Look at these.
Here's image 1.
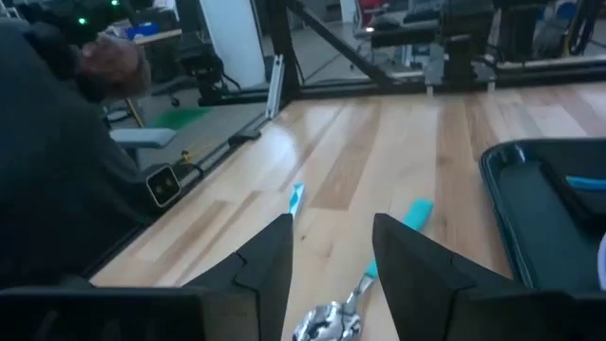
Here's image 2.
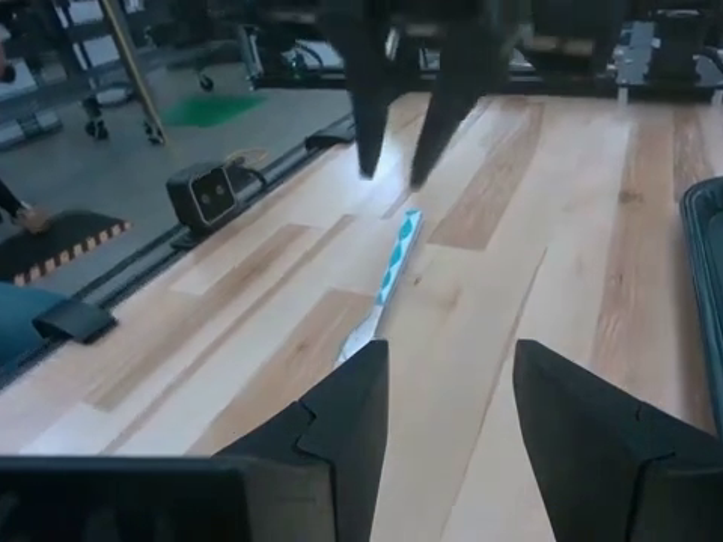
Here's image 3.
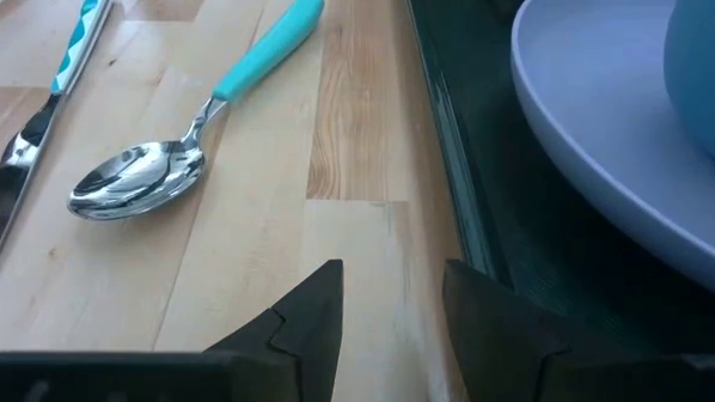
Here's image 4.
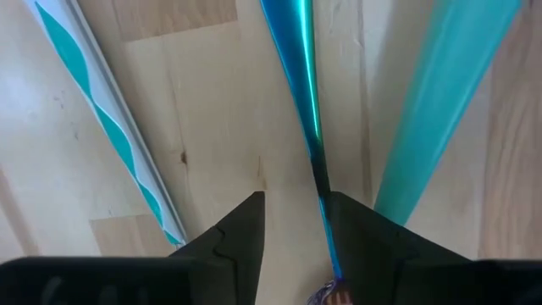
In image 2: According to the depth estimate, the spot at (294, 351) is 302 mm from the camera.
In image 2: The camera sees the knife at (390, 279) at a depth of 338 mm.
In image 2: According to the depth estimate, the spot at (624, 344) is 268 mm from the camera.
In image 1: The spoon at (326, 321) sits 206 mm from the camera.
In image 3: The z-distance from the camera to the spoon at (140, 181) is 147 mm.
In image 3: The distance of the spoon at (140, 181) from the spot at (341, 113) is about 101 mm.
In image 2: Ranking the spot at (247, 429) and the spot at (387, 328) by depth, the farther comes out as the spot at (387, 328).
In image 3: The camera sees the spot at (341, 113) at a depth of 204 mm.
